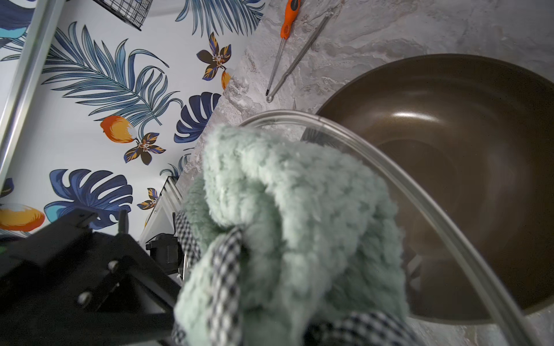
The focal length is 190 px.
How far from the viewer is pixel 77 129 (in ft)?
1.624

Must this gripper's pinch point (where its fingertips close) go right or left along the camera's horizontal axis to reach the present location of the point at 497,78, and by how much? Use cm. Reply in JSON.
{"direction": "right", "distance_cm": 26.2}

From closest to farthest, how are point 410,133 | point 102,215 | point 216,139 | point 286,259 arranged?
point 286,259, point 216,139, point 410,133, point 102,215

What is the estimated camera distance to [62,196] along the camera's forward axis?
0.542 meters

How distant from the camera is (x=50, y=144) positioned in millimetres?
477

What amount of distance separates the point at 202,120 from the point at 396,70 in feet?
1.962

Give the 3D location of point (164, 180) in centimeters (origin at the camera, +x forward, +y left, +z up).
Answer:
(72.3, 38.8, -4.1)

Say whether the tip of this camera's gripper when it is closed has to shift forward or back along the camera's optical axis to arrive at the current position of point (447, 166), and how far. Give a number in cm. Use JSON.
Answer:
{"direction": "forward", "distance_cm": 18.3}

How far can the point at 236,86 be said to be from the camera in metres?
0.596

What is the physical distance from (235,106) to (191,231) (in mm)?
522

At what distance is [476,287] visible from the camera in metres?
0.105

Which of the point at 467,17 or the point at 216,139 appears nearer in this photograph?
the point at 216,139

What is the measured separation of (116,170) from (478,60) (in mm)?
818

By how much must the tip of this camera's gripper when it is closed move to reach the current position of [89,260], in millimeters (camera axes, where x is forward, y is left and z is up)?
(20, 107, 0)

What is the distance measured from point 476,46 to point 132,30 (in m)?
0.687

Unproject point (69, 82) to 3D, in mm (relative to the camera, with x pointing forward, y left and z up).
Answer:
(445, 458, 186)

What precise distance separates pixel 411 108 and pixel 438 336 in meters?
0.300

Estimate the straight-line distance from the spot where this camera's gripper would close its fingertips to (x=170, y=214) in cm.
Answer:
68.7

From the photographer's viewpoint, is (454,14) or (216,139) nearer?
(216,139)

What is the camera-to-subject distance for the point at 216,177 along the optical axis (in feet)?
0.291

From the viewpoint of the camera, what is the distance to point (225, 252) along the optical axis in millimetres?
68

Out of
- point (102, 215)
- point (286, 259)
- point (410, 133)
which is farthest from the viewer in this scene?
point (102, 215)

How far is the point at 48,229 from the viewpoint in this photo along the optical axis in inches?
4.29

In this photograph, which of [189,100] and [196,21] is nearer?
[196,21]

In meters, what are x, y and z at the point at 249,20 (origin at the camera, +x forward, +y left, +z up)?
(0.634, 0.062, 0.453)

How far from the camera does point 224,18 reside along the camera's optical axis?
0.585 metres

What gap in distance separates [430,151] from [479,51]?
16.3 cm
